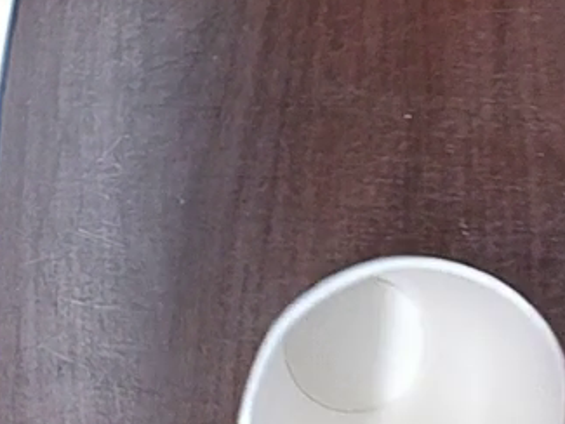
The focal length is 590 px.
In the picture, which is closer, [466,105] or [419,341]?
[419,341]

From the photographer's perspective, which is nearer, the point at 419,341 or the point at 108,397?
the point at 419,341

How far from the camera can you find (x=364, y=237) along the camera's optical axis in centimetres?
25.3

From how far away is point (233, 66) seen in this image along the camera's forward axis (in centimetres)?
25.2

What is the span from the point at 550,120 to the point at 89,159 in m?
0.21

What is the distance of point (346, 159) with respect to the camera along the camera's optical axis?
25.3 centimetres

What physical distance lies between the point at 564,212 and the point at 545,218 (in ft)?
0.04

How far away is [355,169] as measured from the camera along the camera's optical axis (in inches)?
9.95

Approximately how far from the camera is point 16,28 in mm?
250

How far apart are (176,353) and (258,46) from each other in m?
0.14

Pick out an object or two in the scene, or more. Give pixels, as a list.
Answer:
- cup [419,379]

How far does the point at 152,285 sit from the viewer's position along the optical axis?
250 mm

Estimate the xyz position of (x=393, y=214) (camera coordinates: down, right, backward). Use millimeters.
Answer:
(1, 48, -253)

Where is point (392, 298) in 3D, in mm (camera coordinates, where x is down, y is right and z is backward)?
(29, 36, -191)

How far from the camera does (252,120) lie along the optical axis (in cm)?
25.2

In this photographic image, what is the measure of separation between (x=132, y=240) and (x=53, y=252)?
1.49 inches

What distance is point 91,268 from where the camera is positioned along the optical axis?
25.0 centimetres
